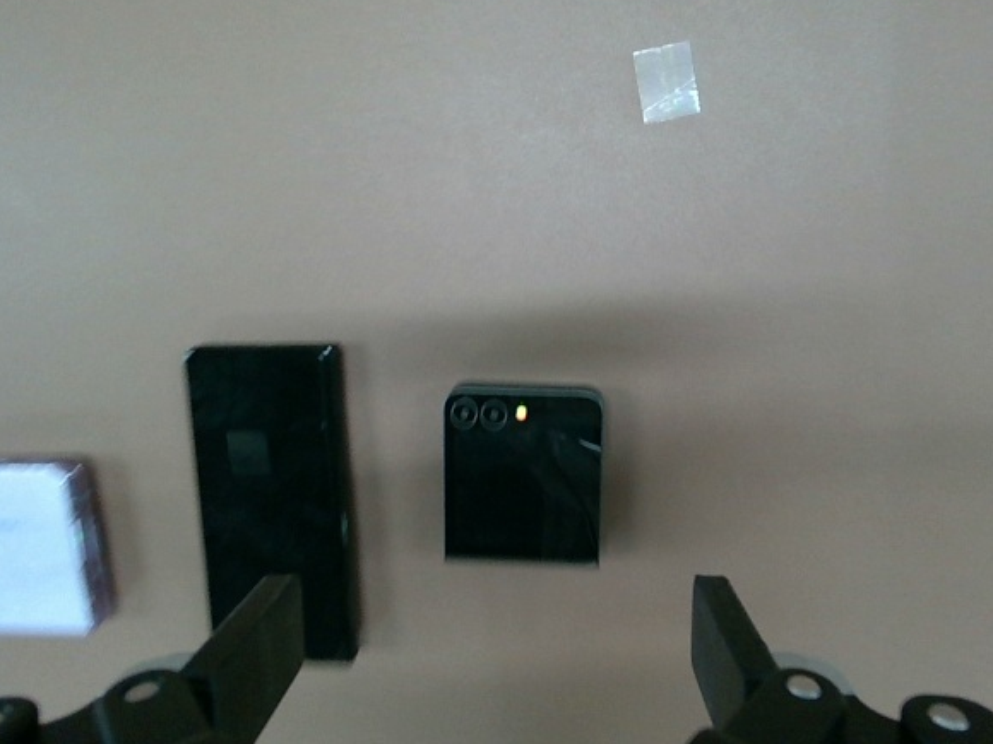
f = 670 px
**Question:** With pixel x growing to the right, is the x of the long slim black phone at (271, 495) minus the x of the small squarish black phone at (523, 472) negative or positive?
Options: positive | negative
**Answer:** negative

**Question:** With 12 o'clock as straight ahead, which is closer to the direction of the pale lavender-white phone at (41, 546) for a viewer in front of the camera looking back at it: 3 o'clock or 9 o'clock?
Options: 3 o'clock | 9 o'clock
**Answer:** 3 o'clock

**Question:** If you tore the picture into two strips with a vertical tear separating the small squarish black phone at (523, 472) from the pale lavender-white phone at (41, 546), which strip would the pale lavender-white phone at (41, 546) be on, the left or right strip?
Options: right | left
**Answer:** left

